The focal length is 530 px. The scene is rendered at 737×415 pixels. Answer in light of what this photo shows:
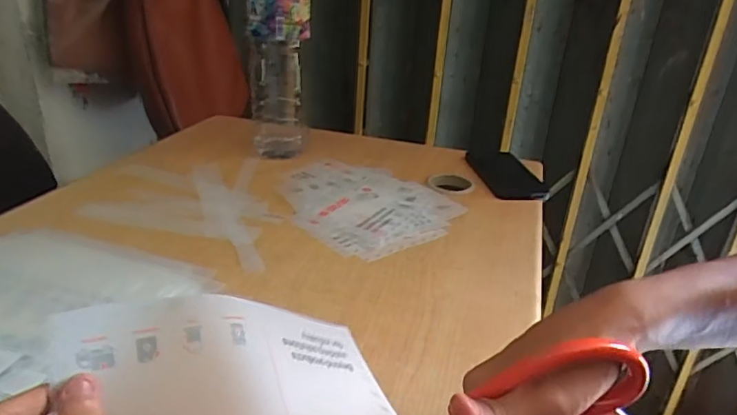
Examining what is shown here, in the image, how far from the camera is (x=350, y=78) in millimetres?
1116

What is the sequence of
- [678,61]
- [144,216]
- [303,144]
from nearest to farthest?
[144,216], [303,144], [678,61]

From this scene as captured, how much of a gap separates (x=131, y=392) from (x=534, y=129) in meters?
1.020

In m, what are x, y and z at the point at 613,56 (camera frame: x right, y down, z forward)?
(0.466, -0.287, 1.004)

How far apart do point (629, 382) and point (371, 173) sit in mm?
508

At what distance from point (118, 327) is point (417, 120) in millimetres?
954

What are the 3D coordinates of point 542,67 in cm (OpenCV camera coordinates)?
(37.5, -30.1, 113.8)

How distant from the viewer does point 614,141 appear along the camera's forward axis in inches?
44.12

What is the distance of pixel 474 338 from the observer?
438 millimetres

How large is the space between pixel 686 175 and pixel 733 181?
116 millimetres

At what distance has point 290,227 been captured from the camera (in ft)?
1.944

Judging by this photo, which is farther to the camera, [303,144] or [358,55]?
[358,55]

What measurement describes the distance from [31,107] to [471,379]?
953 millimetres

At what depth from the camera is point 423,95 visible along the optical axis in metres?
1.130

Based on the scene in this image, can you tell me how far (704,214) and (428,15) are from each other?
0.769 m

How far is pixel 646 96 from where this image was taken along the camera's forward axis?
3.535 ft

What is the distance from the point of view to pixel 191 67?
0.983 m

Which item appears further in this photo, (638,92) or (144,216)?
(638,92)

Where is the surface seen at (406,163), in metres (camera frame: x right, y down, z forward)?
(0.057, -0.066, 0.789)

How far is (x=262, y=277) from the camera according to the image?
1.613 ft

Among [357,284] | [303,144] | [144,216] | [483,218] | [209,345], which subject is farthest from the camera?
[303,144]

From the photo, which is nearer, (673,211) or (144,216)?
(144,216)

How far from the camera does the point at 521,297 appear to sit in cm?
50.2
